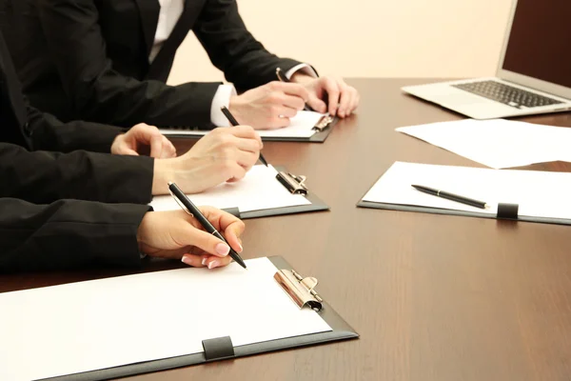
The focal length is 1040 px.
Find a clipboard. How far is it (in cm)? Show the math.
Position in the image: (314, 138)
Endpoints: (162, 132), (331, 130)
Apparent size = √((331 − 162)² + (132 − 130)²) = 169 px
Real size ≈ 26.5 cm
Distance = focal length × real size ÷ apparent size = 1040 × 26.5 ÷ 169 = 163.1 cm
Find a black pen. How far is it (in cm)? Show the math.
Position in the image: (201, 218)
Endpoints: (168, 182), (246, 268)
Apparent size = √((246 − 168)² + (268 − 182)²) = 116 px
Real size ≈ 13.0 cm
Distance = focal length × real size ÷ apparent size = 1040 × 13.0 ÷ 116 = 116.6 cm
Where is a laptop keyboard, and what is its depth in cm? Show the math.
Position in the image: (506, 94)
Endpoints: (452, 85), (561, 102)
Apparent size = √((561 − 452)² + (102 − 85)²) = 110 px
Real size ≈ 19.0 cm
Distance = focal length × real size ÷ apparent size = 1040 × 19.0 ÷ 110 = 179.6 cm
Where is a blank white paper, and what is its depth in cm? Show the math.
Position in the image: (293, 130)
Endpoints: (164, 133), (325, 114)
Apparent size = √((325 − 164)² + (133 − 114)²) = 162 px
Real size ≈ 25.7 cm
Distance = focal length × real size ÷ apparent size = 1040 × 25.7 ÷ 162 = 165.0 cm
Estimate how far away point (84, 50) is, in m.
1.647
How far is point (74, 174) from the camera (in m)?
1.324
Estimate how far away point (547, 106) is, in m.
1.703
